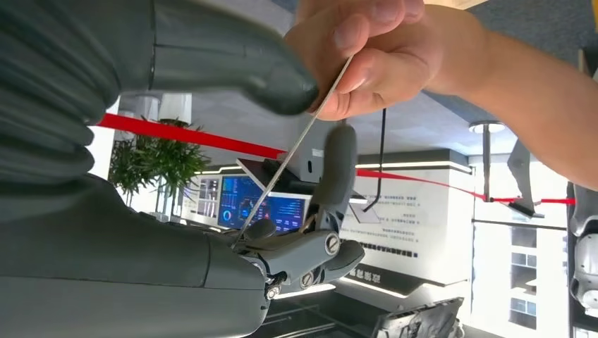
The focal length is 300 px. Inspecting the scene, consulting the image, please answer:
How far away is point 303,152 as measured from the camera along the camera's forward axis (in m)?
1.215

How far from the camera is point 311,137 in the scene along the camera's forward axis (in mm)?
1231

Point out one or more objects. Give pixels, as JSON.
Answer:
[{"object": "thin card", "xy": [297, 145]}]
